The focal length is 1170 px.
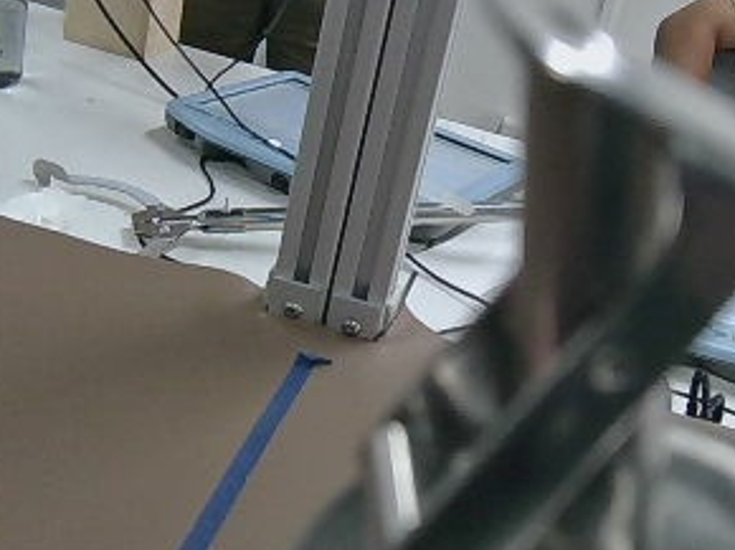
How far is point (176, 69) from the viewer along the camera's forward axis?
50.51 inches

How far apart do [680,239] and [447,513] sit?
0.052m

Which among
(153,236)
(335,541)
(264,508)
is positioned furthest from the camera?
(153,236)

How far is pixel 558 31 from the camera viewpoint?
14.4 cm

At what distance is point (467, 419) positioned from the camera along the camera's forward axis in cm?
16.8

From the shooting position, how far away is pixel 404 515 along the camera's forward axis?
0.572 ft

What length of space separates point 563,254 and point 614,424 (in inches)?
0.94

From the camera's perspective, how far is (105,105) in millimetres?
1147

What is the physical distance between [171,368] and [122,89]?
67.7 centimetres

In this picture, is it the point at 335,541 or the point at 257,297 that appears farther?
the point at 257,297

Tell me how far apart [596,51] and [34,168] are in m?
0.882

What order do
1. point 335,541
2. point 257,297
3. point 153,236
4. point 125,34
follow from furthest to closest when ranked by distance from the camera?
point 125,34 → point 153,236 → point 257,297 → point 335,541

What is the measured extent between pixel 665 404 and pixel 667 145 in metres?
0.047

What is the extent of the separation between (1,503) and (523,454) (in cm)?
35.7

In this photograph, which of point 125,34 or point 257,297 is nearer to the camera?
point 257,297

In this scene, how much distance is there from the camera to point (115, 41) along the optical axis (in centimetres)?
127.8

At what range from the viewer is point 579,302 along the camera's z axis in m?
0.150

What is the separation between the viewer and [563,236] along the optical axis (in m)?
0.148

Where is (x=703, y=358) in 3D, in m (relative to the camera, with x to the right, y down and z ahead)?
(0.254, 0.063, 0.872)

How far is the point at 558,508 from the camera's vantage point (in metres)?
0.169

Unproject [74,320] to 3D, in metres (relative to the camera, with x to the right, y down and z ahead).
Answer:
(-0.145, 0.023, 0.595)

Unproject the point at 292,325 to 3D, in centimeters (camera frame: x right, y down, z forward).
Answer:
(-3.9, 2.7, 61.9)

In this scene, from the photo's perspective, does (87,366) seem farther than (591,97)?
Yes
